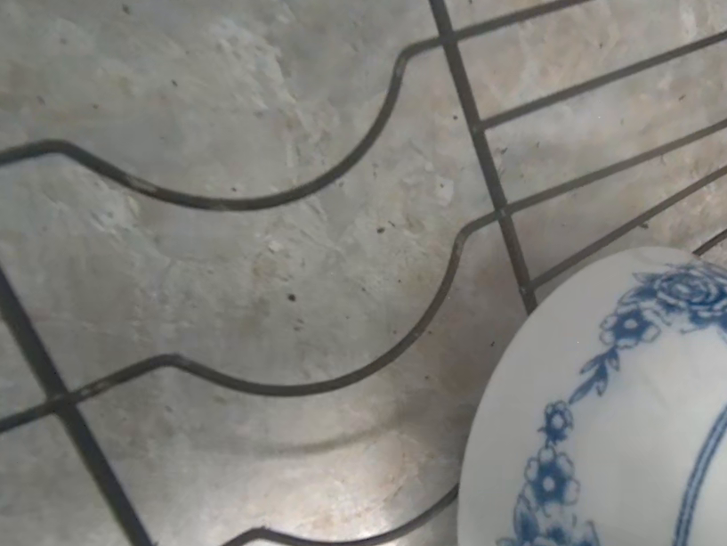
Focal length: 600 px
Distance of the blue-and-white patterned bowl near (668,503) from the lens? In millimetres, please. Return JSON.
Answer: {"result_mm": 95}
What depth does the camera see the point at (35,446) at? In millimetres, please. Return JSON.
Answer: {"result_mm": 130}
Tell me the distance between the point at (309,320) and the blue-and-white patterned bowl near (668,503). In millimetres, please. Return JSON.
Answer: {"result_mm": 87}
